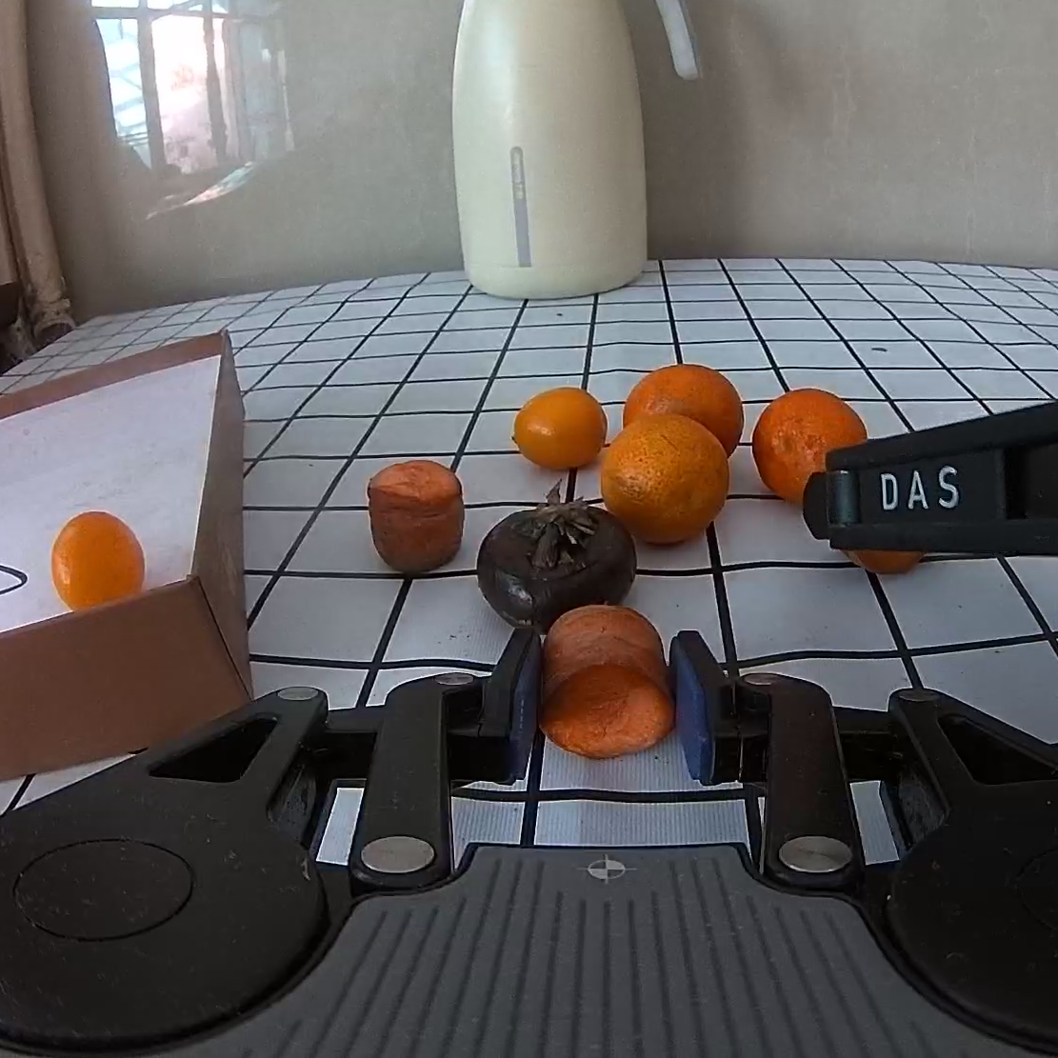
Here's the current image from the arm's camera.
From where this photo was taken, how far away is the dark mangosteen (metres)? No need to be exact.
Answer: 0.18 m
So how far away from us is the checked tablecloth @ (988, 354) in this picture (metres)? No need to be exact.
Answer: 0.36 m
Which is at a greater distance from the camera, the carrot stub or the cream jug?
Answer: the cream jug
